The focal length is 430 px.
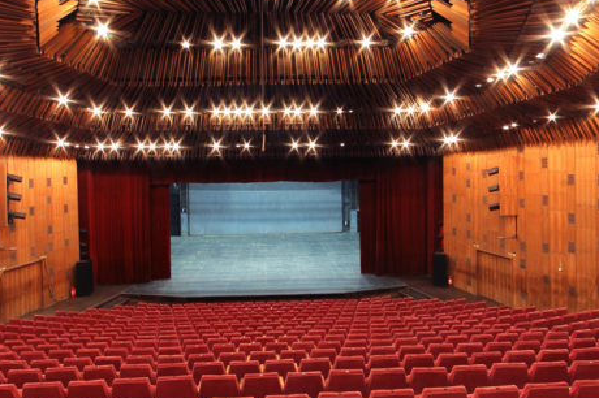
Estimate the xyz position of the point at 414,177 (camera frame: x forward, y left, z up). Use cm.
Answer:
(1830, -482, 92)

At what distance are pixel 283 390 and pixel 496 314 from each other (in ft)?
21.3

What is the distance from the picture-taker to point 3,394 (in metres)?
4.03

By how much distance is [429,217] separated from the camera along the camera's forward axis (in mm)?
18260

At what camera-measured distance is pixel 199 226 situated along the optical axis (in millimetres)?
27603

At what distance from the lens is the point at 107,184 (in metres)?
17.0

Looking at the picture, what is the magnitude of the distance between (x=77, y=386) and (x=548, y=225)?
1187 cm

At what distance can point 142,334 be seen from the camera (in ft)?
24.7

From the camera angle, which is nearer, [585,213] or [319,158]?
[585,213]

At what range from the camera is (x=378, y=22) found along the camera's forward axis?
906 centimetres

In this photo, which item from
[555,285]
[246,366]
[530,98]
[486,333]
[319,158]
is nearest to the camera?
[246,366]

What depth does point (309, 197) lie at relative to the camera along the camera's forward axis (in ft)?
93.0

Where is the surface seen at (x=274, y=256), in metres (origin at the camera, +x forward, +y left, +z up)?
(20.89, 1.25, -2.78)

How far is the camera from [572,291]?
11.3 meters

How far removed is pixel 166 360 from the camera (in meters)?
5.41

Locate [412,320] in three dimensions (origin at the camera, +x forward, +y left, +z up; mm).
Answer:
(8748, -2217, -2398)

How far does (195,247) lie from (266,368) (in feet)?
63.7

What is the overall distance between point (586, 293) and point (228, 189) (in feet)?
68.2

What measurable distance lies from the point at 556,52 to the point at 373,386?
675 cm

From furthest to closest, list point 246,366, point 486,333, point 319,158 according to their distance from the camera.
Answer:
1. point 319,158
2. point 486,333
3. point 246,366

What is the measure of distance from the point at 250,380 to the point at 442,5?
6.76 meters

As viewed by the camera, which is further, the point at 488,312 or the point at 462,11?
the point at 488,312
